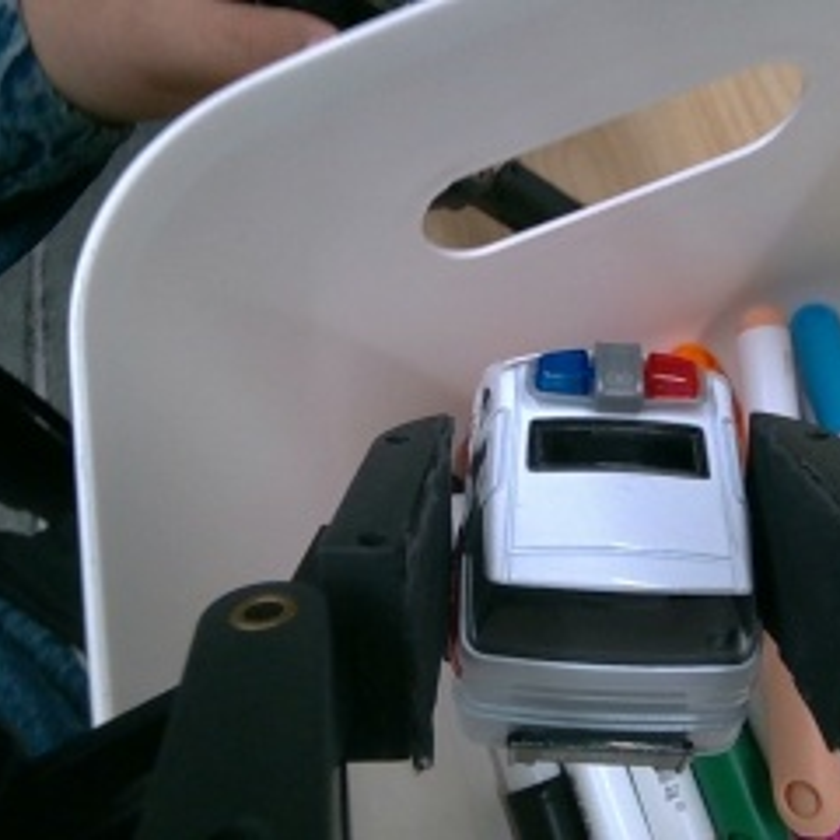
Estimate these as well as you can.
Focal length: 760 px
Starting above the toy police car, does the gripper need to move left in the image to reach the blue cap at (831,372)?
no
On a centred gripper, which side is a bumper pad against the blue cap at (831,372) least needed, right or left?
left
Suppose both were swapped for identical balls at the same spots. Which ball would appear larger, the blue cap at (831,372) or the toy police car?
the toy police car
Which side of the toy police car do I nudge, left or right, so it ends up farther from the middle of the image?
left
